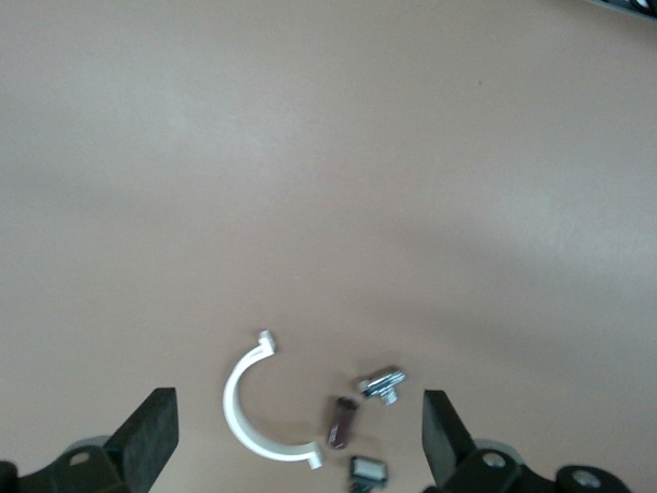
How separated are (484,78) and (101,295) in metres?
0.552

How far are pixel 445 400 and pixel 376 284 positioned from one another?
39.7cm

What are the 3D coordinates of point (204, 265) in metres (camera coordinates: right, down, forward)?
(-0.159, 0.024, 0.536)

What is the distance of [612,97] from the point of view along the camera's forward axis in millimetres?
489

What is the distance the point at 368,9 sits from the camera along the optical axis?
1.578 feet

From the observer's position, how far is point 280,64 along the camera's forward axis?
49.4 centimetres

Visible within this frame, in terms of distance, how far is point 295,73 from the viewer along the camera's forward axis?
496 mm

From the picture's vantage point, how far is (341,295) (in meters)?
0.537

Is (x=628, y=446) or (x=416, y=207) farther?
(x=628, y=446)

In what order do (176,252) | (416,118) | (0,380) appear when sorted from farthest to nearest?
(0,380)
(176,252)
(416,118)

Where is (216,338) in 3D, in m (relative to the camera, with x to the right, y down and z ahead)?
(-0.149, 0.123, 0.551)

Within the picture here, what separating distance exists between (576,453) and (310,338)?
402mm

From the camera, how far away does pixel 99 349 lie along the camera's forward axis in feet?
1.830

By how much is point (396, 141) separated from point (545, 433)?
0.441 meters

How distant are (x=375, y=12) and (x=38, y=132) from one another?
436 millimetres

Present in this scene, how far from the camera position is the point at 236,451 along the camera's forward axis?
57.6 cm

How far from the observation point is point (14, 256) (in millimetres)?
541

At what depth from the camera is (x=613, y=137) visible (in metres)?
0.497

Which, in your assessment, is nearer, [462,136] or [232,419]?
[462,136]

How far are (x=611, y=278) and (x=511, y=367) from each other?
0.169 meters

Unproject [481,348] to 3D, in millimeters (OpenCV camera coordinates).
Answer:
(200, 133, 544)

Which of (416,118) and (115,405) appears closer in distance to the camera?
(416,118)

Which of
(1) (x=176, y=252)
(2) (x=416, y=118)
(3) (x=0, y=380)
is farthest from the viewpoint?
(3) (x=0, y=380)
